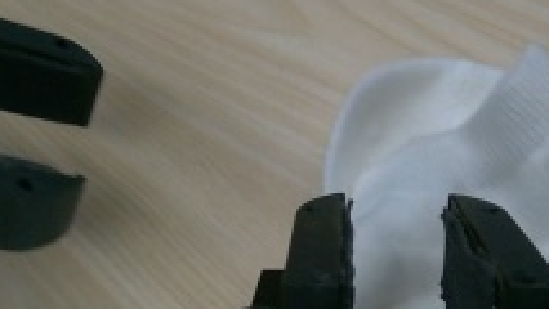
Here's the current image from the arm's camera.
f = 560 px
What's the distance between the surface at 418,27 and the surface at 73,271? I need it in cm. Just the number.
13.1
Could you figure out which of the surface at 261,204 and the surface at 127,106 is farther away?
surface at 127,106
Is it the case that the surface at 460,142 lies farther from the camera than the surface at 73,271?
No.
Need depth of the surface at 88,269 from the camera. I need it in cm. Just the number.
16.9
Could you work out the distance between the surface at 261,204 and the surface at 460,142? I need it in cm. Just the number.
6.0
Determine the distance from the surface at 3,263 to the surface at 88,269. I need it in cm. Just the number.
2.9
